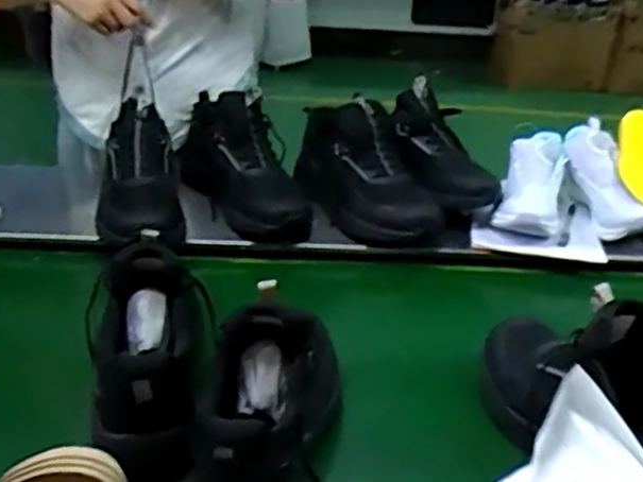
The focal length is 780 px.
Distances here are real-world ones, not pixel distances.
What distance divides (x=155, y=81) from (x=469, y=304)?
552 mm

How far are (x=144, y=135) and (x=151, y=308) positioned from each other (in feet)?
1.16

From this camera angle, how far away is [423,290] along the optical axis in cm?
108.0

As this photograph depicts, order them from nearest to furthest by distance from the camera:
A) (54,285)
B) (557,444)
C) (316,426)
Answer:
(557,444), (316,426), (54,285)

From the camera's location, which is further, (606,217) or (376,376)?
(606,217)

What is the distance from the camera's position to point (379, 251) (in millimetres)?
1099

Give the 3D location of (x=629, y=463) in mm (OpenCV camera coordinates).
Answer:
(109, 79, 278)

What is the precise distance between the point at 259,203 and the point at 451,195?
0.914 ft

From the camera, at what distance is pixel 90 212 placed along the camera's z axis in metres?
1.09

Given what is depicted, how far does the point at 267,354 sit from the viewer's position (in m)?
0.72

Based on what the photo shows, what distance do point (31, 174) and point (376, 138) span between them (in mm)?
579

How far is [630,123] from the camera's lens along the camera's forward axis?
46.63 inches

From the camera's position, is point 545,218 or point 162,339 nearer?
point 162,339

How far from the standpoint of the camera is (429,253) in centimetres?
109.5

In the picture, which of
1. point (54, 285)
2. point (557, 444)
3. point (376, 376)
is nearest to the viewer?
point (557, 444)

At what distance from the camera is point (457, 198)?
1141mm

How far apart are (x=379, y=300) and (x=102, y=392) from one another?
0.47 meters

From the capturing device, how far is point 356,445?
82.4cm

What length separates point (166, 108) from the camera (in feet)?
3.89

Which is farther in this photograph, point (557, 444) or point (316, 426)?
point (316, 426)

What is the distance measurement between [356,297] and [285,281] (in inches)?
3.96

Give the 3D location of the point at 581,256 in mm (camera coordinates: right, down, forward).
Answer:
(370, 22, 1117)

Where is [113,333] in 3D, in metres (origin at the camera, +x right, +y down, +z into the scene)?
(-0.213, 0.095, 0.802)
